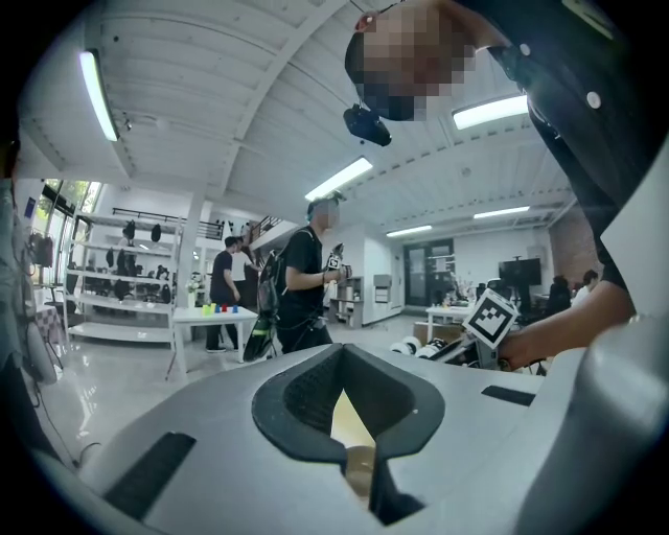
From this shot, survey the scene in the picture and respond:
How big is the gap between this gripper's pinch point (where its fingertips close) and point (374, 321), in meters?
4.266

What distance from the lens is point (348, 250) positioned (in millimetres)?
4249

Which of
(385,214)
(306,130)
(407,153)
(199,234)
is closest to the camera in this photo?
(306,130)

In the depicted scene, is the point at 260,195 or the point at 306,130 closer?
the point at 306,130

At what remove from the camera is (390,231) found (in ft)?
14.008

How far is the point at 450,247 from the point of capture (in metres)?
4.488

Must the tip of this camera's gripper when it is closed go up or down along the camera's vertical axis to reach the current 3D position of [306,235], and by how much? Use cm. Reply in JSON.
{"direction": "up", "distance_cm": 24.6}

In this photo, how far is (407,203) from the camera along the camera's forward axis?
10.339 ft

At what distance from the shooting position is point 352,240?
4173 millimetres

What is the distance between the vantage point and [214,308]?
1.341 m

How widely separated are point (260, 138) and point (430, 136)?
2108mm

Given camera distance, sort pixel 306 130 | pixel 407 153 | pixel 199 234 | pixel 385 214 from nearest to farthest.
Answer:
pixel 306 130, pixel 407 153, pixel 385 214, pixel 199 234

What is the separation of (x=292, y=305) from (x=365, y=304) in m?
3.124

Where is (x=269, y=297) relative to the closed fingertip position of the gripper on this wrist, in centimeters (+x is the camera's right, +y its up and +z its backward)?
(-44.1, -13.9, -81.5)

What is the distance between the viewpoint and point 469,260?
3999 millimetres

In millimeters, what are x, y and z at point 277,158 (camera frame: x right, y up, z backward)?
(-846, 1497, -1852)

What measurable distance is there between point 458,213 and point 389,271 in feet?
8.106

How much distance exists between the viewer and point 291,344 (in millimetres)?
889

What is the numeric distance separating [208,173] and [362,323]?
4412mm

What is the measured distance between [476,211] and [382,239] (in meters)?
2.560

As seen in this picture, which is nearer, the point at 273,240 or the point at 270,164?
the point at 270,164

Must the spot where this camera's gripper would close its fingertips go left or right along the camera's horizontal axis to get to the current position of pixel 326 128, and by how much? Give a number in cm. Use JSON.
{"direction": "left", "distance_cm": 15.0}

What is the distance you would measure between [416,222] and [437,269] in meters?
1.995

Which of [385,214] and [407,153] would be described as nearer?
[407,153]

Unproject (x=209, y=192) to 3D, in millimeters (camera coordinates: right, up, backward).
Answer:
(-2442, 1397, -2335)

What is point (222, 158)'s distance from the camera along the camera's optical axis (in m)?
1.751

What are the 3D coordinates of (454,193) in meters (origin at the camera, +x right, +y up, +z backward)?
(2.292, 1.449, -2.572)
